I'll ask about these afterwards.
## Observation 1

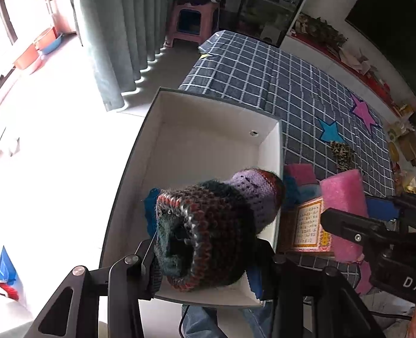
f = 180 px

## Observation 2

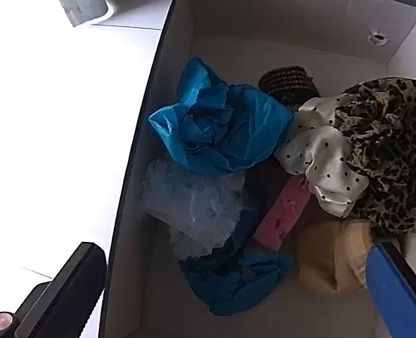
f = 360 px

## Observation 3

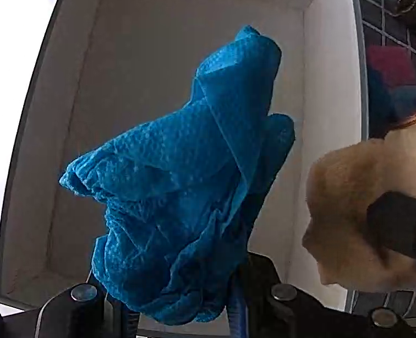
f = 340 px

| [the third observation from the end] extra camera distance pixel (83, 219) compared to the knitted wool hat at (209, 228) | 26.5 in. |
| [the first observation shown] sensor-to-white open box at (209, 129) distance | 13.6 in. |
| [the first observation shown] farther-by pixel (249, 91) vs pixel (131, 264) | 14.0 in. |
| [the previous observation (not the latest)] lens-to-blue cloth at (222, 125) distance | 9.6 in. |
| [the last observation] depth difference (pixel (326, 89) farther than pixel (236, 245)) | 6.7 in. |
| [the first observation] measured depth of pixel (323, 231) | 7.4 in. |
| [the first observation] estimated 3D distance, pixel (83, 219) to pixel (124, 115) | 24.6 in. |
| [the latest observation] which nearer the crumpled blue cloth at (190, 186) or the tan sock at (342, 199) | The crumpled blue cloth. |
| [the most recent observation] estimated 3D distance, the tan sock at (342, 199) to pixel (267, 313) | 2.3 in. |
